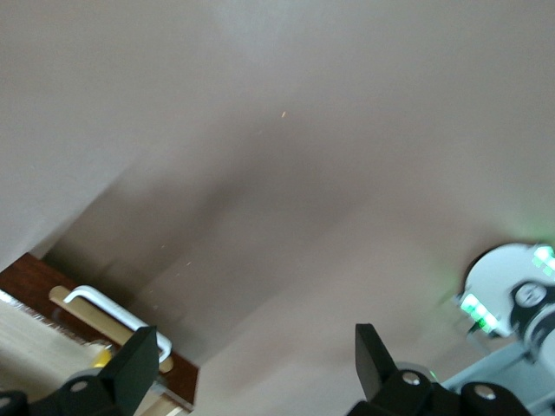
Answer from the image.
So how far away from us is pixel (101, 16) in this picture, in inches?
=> roughly 17.7 inches
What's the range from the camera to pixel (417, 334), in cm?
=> roughly 71.4 centimetres
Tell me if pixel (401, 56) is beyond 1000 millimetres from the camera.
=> no
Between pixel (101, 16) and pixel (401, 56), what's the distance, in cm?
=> roughly 42.6 centimetres
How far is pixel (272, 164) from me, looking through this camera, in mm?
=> roughly 547 millimetres
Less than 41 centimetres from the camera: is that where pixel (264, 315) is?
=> no
